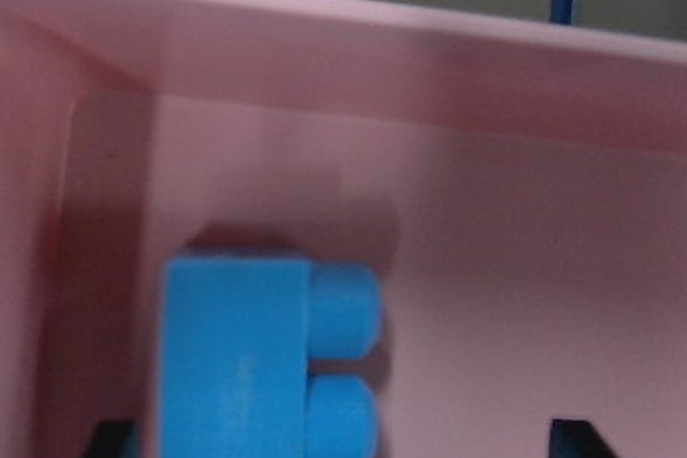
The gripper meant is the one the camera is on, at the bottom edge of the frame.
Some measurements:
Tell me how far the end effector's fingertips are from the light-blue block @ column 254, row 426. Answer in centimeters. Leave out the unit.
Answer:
5.5
